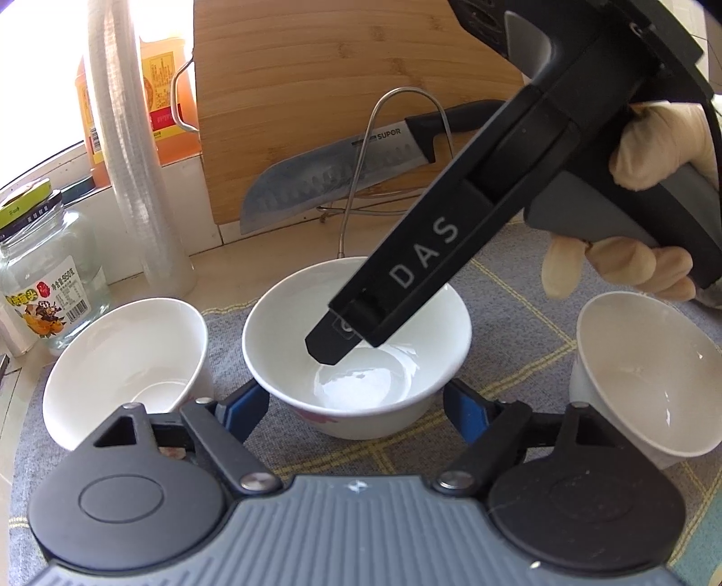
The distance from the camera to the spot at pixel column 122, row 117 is 182 millimeters.
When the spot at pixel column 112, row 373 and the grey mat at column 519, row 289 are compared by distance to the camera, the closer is the spot at pixel column 112, row 373.
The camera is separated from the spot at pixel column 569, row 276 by 109 millimeters.
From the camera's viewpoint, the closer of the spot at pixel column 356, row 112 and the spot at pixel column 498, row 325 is the spot at pixel column 498, row 325.
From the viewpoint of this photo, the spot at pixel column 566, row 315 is 223 millimeters away.
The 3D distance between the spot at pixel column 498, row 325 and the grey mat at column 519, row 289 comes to 55 millimeters.
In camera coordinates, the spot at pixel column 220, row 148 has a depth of 246 millimeters.
